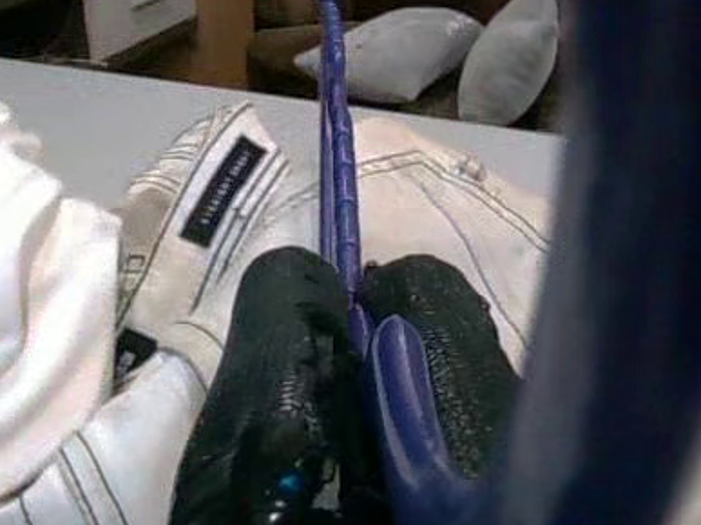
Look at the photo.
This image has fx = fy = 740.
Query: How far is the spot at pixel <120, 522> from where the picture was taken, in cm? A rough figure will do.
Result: 17 centimetres
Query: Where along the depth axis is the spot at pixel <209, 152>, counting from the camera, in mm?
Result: 302 millimetres
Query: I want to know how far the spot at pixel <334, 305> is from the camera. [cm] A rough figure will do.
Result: 8 centimetres
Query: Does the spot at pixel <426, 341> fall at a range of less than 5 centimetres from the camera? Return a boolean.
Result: False
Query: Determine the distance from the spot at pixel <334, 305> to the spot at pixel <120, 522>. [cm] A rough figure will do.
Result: 11 centimetres
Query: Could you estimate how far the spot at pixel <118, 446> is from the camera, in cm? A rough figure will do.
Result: 17 centimetres
